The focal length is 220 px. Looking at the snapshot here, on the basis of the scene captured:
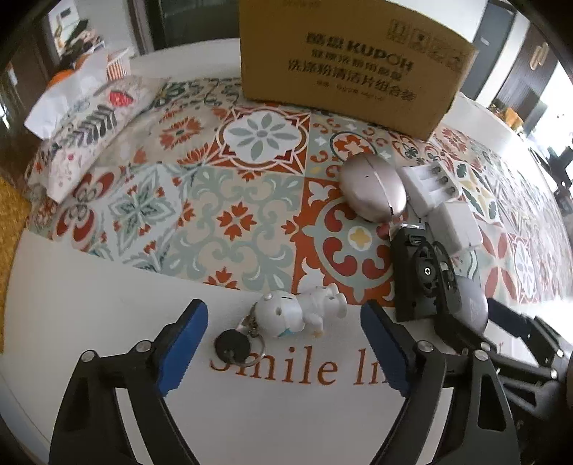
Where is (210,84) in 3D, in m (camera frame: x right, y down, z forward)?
(-0.107, -0.231, 0.246)

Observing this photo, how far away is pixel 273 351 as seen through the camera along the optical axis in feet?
0.411

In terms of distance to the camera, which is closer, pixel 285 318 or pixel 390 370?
pixel 390 370

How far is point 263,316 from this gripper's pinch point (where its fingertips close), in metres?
0.022

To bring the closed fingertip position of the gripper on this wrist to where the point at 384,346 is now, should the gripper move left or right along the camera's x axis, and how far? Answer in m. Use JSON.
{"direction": "right", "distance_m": 0.043}

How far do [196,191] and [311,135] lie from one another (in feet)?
0.405

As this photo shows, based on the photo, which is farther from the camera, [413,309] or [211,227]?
[211,227]

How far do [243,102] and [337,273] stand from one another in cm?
22.0

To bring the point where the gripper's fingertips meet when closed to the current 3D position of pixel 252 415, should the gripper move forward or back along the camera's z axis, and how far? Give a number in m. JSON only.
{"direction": "back", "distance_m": 0.023}

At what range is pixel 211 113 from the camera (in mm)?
213

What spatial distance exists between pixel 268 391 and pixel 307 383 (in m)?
0.025

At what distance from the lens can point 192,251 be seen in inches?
5.83

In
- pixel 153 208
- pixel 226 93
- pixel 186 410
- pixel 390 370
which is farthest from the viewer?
pixel 226 93

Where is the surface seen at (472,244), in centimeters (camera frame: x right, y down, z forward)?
(15.3, 0.1, 13.1)

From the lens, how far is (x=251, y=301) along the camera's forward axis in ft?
0.450

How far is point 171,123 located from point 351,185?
21.5 centimetres

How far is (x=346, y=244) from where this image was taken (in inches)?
6.12

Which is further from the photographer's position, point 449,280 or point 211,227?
point 211,227

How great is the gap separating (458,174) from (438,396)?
0.270 meters

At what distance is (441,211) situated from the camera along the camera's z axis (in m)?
0.145

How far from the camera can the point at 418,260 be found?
0.125m

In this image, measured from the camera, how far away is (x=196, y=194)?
0.167 metres

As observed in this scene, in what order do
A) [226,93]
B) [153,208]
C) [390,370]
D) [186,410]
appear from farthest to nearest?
[226,93], [153,208], [186,410], [390,370]

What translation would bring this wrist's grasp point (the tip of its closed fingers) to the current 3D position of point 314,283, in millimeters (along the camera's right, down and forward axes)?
(20, -8, 13)

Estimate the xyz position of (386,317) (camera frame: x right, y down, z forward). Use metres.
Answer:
(0.047, 0.034, 0.089)

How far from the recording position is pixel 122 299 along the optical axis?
0.426 feet

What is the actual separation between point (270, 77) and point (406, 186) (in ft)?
0.579
